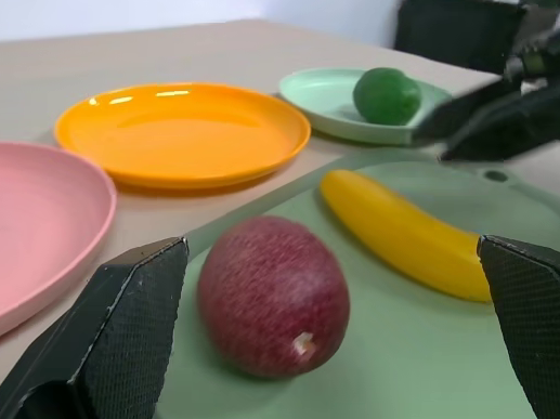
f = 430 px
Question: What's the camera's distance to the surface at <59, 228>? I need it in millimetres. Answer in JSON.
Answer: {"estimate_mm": 243}

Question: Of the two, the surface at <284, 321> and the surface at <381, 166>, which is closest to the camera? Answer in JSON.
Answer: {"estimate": "surface at <284, 321>"}

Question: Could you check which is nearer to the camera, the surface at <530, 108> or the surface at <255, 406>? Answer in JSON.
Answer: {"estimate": "surface at <255, 406>"}

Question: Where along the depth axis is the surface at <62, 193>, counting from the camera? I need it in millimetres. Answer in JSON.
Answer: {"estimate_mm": 270}

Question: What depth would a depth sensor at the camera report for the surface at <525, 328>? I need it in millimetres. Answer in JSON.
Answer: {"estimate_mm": 80}

